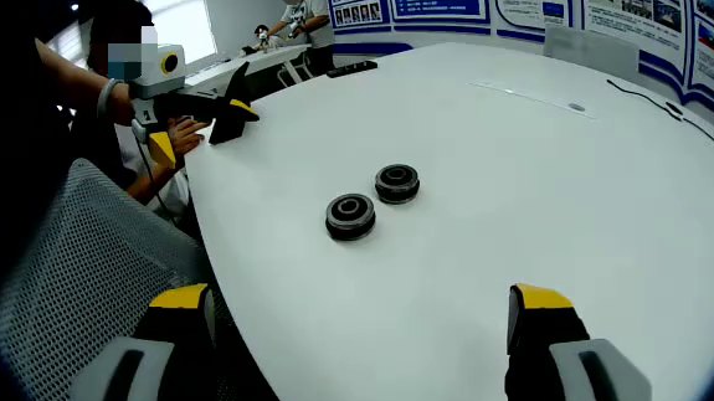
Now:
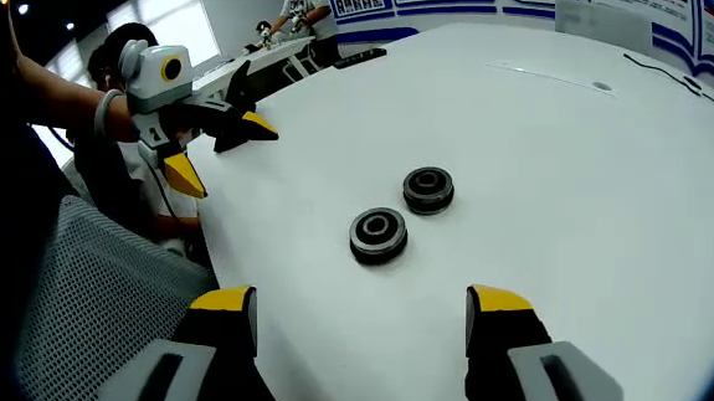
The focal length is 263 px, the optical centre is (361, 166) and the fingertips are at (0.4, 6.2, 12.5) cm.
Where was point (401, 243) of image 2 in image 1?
[369, 222]
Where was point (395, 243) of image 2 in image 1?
[363, 222]
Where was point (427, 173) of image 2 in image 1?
[397, 169]
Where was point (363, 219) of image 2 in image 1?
[338, 201]
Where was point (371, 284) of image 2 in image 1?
[341, 255]
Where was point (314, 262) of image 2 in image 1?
[293, 236]
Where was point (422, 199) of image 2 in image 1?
[391, 189]
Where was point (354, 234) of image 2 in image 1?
[330, 212]
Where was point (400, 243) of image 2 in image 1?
[368, 222]
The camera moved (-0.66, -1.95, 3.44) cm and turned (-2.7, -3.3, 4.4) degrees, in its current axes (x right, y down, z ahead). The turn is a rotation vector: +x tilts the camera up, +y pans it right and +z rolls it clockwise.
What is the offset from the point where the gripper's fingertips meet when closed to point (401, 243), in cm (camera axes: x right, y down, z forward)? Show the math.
Match in image 1: (369, 222)
Lens distortion: small
With the camera's turn undone = (369, 222) rotated by (2.7, 3.3, -4.4) degrees = (388, 208)
Parallax in y = 208 - 243 = -35 px
Pixels from centre = 208 - 166 = 42 px
Depth = (focal length * move down - pixels from centre * move ahead) / parallax = (263 * (-1.95) - 42 * 3.44) / (-35) = (-512.85 - 144.48) / (-35) = -657.33 / (-35) = 18.8 cm
Right of the camera ≈ 3.0 cm
Down from the camera ≈ 5.8 cm
From the fingertips = (right, down, depth) - fingertips = (3.0, 5.8, 18.8) - (0.4, 6.2, 12.5) = (2.6, -0.4, 6.3) cm
Would the fingertips close on that exact spot? no
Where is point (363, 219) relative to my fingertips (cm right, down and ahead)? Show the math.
Match in image 1: (338, 201)
Lens distortion: small
With the camera's turn undone = (338, 201) rotated by (2.7, 3.3, -4.4) degrees = (356, 189)
Parallax in y = 189 - 219 = -30 px
Pixels from centre = 189 - 166 = 23 px
Depth = (focal length * move down - pixels from centre * move ahead) / parallax = (263 * (-1.95) - 23 * 3.44) / (-30) = (-512.85 - 79.12) / (-30) = -591.97 / (-30) = 19.7 cm
Right of the camera = (x - centre x) * depth / focal length = (363 - 361) * 19.7 / 263 = 0.1 cm
Down from the camera = (y - centre y) * depth / focal length = (219 - 166) * 19.7 / 263 = 4.0 cm
From the fingertips = (right, down, depth) - fingertips = (0.1, 4.0, 19.7) - (0.4, 6.2, 12.5) = (-0.3, -2.2, 7.2) cm
Would the fingertips close on that exact spot? no
